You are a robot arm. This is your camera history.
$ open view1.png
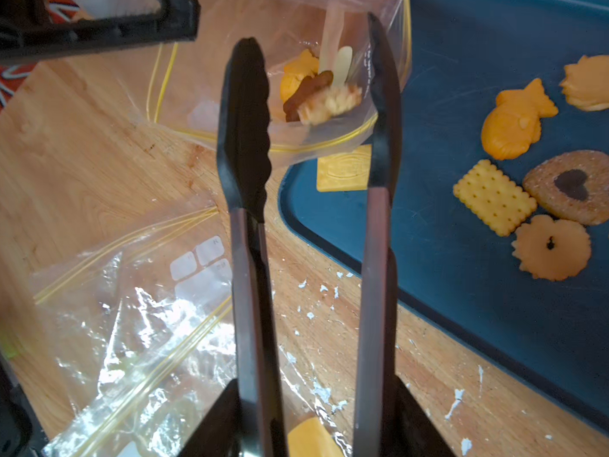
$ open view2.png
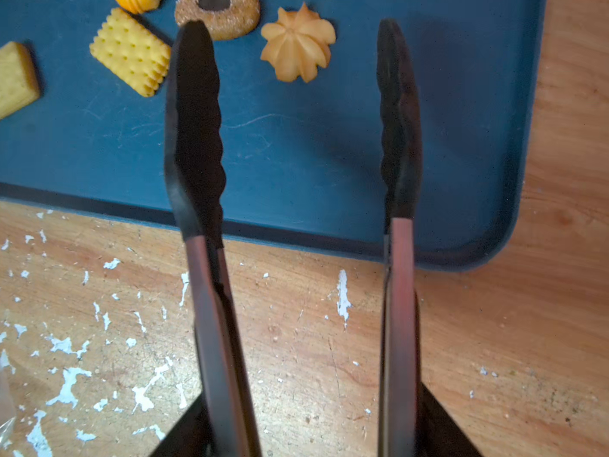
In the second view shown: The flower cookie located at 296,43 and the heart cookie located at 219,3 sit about 2.1 inches from each other.
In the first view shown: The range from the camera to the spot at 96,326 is 10.5 inches.
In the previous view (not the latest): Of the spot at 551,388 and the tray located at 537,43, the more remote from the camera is the tray located at 537,43.
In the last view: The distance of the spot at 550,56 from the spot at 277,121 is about 6.6 inches.
